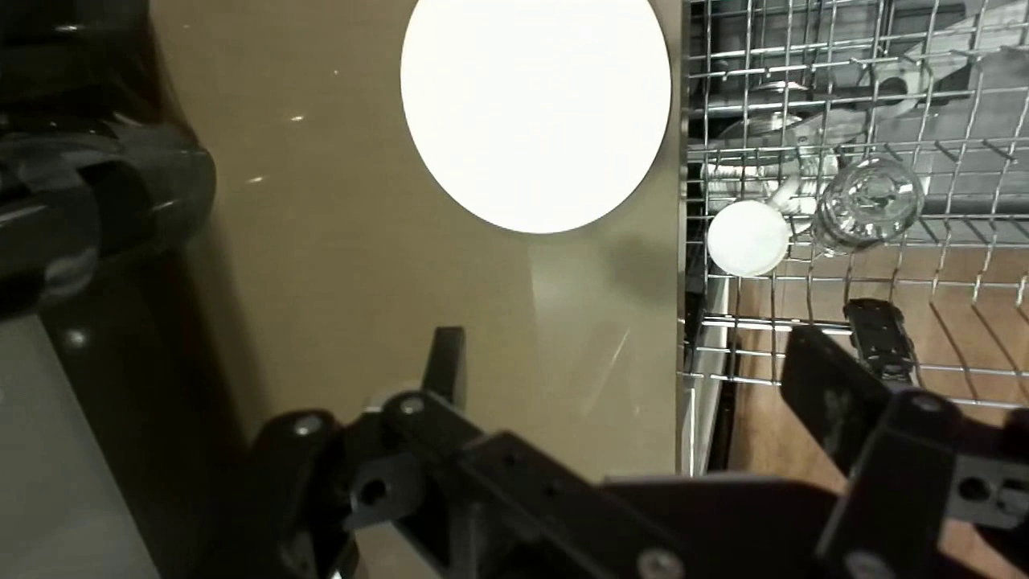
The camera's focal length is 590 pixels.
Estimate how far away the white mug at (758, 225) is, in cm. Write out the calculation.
Physical size ≈ 7.7 cm
Endpoints: (747, 200), (776, 266)
Apparent size = √((776 - 747)² + (266 - 200)²) = 72 px
Distance = focal length · physical size / apparent size = 590 · 7.7 / 72 = 63.1 cm
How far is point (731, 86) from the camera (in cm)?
67.5
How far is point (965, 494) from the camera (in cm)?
11.4
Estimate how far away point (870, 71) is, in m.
0.620
